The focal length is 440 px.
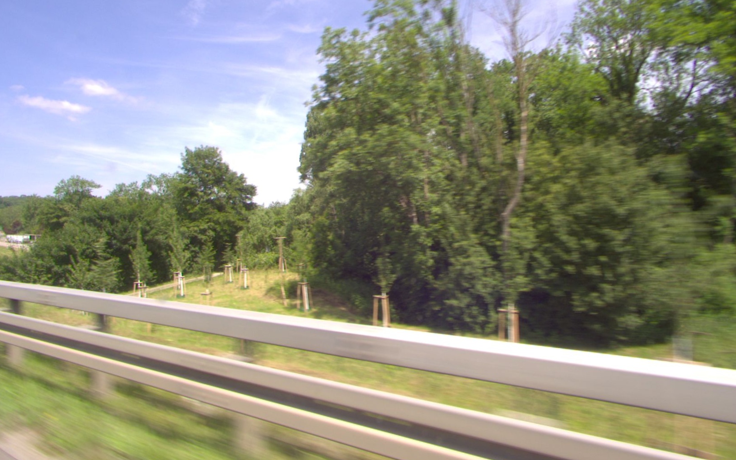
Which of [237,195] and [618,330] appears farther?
[237,195]

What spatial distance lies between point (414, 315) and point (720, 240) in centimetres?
1840

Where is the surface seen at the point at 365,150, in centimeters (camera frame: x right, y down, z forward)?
(-9, -388, 2255)

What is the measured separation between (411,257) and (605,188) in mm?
12831

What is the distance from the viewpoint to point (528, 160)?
66.8 ft

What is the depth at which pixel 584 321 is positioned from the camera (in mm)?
19770

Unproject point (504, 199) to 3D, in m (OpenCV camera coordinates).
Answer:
(6.77, -1.44, 21.57)

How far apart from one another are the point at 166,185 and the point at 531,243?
55369 mm

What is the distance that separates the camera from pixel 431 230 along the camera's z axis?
27924 mm

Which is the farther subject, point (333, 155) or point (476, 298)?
point (333, 155)

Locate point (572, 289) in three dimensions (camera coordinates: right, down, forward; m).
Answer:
(8.61, 2.42, 18.26)

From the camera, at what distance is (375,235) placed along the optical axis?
41073 millimetres

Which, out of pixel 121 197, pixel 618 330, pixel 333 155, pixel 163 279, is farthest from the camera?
pixel 163 279

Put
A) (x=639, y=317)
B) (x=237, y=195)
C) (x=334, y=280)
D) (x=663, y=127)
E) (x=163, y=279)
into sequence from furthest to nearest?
(x=237, y=195) > (x=163, y=279) > (x=334, y=280) > (x=663, y=127) > (x=639, y=317)

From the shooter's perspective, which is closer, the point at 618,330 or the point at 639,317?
the point at 618,330

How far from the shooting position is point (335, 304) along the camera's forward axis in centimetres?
3128

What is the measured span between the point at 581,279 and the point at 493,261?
4.70 m

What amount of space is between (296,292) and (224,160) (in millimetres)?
37266

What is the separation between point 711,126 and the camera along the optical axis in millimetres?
25930

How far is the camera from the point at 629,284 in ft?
54.5

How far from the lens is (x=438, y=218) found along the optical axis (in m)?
33.0

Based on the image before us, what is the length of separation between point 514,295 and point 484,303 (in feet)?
15.4

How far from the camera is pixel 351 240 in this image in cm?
4253
